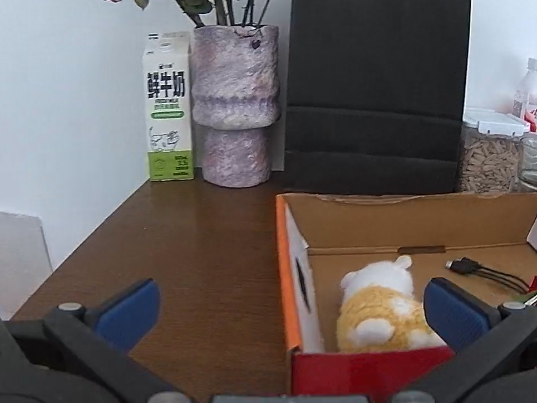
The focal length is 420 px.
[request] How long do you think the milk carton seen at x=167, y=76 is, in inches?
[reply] approximately 9.1 inches
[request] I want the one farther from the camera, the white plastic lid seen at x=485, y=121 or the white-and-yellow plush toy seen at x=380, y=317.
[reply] the white plastic lid
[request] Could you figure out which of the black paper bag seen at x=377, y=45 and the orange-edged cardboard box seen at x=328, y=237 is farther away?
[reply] the black paper bag
